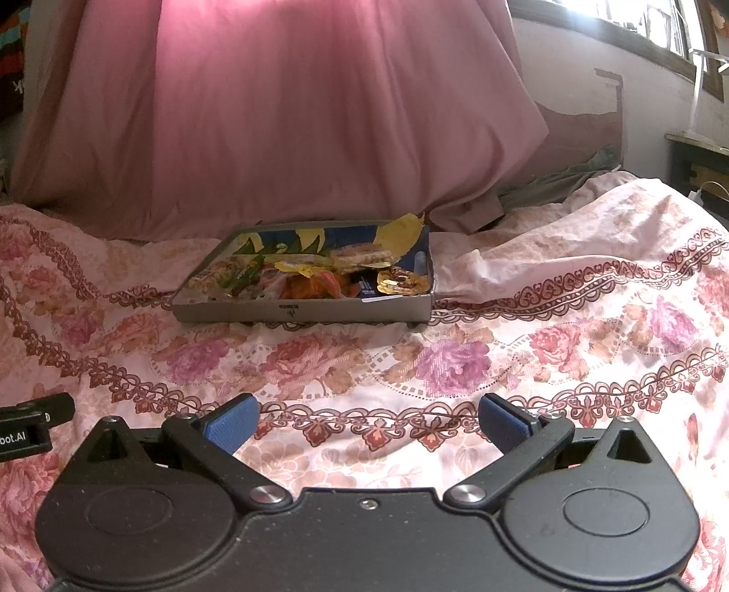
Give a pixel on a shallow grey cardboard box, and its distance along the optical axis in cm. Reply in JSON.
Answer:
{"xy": [318, 312], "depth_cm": 39.7}

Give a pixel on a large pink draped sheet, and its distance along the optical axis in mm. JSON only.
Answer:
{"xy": [273, 114], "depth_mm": 642}

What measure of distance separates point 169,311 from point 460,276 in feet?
1.373

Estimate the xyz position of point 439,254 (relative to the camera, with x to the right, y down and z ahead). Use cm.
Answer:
(11.7, -10.0, 55.3)

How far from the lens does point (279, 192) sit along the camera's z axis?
0.710m

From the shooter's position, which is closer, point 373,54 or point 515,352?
point 515,352

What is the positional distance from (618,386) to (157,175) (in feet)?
3.220

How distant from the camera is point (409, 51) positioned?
487 mm

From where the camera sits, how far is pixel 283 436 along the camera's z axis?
26.8 cm

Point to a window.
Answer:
[638, 22]

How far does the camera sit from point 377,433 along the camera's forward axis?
0.268 meters

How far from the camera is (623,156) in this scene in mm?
667

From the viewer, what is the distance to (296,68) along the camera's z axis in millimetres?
584

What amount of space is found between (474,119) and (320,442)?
1.883 feet

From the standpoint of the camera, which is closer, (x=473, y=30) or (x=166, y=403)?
(x=166, y=403)

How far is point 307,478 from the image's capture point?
0.775 ft

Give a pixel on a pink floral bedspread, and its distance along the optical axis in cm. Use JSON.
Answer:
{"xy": [569, 328], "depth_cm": 36.4}

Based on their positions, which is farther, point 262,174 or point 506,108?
point 262,174

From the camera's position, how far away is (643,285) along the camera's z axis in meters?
0.341

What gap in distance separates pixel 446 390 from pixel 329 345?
14.3cm

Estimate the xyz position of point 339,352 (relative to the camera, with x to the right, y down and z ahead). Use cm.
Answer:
(-3.2, 4.1, 37.3)
